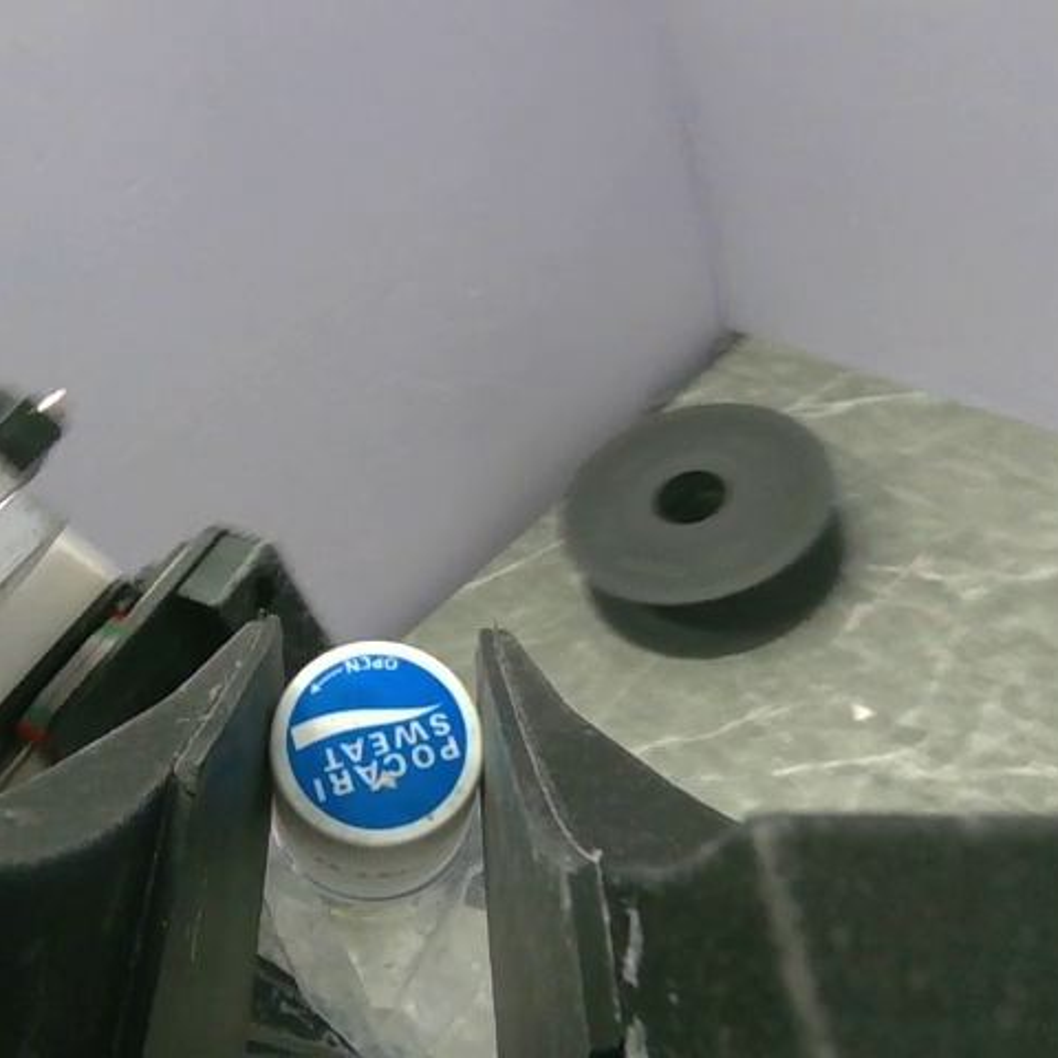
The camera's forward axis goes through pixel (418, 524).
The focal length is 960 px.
In the camera's frame, with x right, y up, z backward, what is the (x, y, z) position of the black round disc in centimeters? (21.3, 2.2, -71.9)
Tell me the coordinates of the bottle in the camera's frame of reference, where the axes are x right, y up, z backward, in centimeters. (-0.5, -2.8, -12.0)
